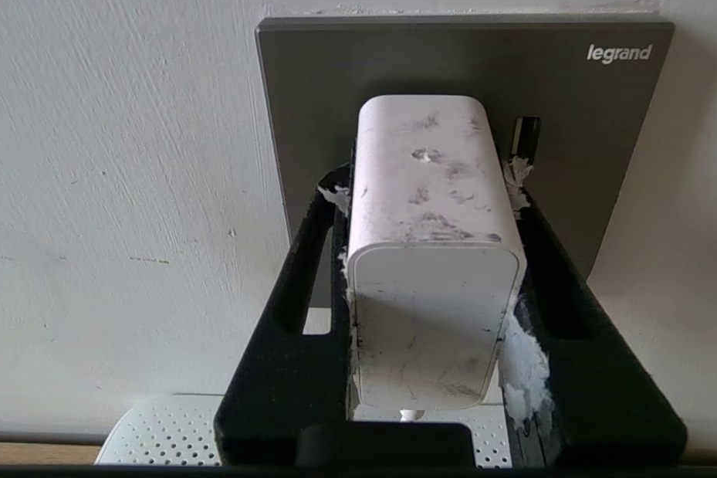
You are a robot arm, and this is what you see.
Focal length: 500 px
The white perforated router, compared to the dark grey wall socket, appears on the left side in the image.
Considering only the image's vertical axis, the way the white perforated router lies from the dark grey wall socket is down.
